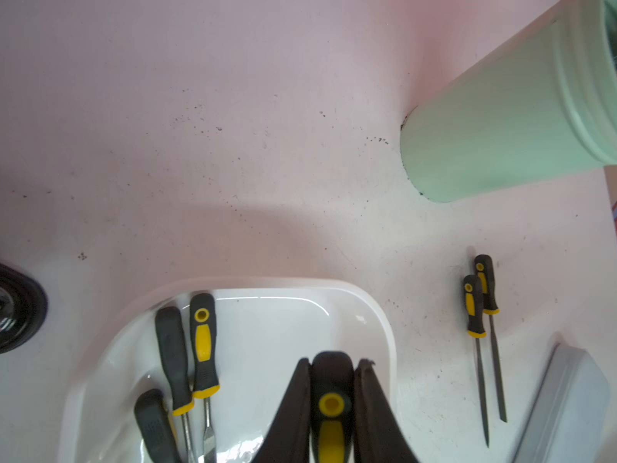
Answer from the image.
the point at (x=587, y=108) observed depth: 12.5 cm
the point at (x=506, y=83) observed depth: 15.6 cm
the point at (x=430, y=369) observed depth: 25.0 cm
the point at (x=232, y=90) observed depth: 21.1 cm
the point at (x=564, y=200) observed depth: 35.0 cm
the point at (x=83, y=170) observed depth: 17.8 cm
